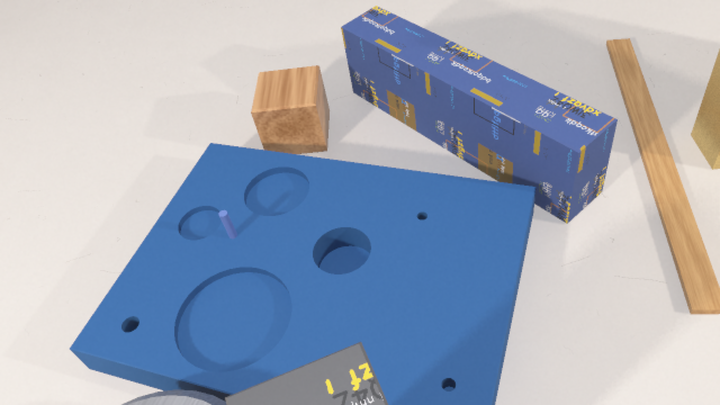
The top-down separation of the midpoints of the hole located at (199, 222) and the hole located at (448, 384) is 6 in.
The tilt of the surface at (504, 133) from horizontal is 90 degrees.
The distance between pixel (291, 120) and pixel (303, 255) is 3 in.
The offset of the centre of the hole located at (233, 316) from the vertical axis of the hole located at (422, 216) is 4 in.
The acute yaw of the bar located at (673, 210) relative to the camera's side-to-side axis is 85 degrees.
